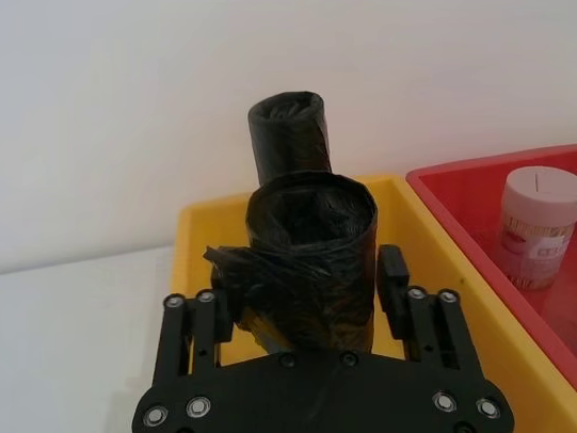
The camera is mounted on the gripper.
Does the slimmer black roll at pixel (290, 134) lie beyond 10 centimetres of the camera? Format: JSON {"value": true}
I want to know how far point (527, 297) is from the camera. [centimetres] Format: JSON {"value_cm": 33.8}
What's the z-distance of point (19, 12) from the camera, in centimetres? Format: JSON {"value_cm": 32.1}
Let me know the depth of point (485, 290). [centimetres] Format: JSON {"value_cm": 24.0}
